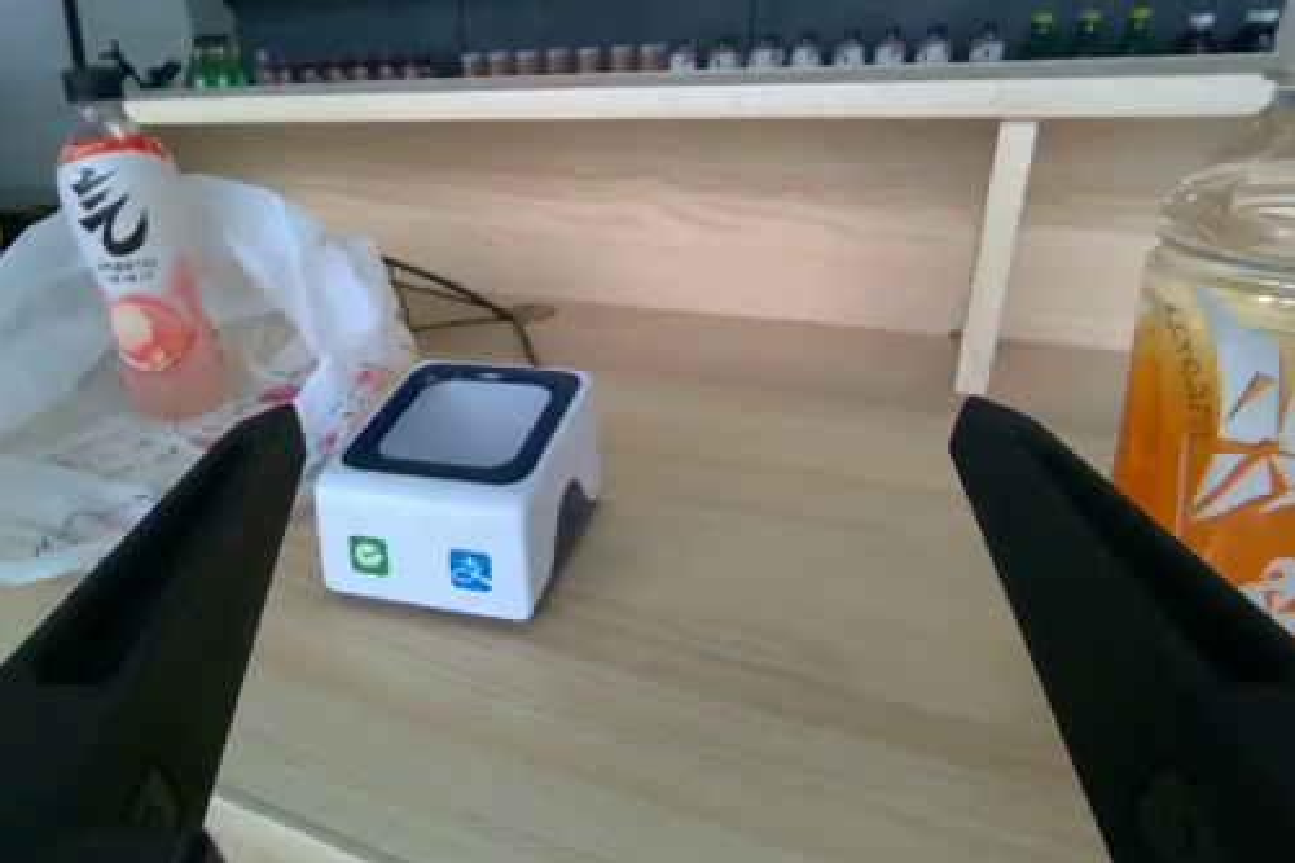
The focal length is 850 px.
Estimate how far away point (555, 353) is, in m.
0.629
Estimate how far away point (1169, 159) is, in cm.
49.4
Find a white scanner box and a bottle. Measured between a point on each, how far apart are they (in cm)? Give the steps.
White scanner box: at (457, 493), depth ≈ 33.9 cm
Bottle: at (117, 174), depth ≈ 50.4 cm
Gap in the image plane ≈ 29.1 cm
Depth gap = 50.4 - 33.9 = 16.5 cm
Total distance = sqrt(gap in the image plane^2 + depth gap^2) = sqrt(29.1^2 + 16.5^2) = 33.5 cm
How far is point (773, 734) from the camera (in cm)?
30.0
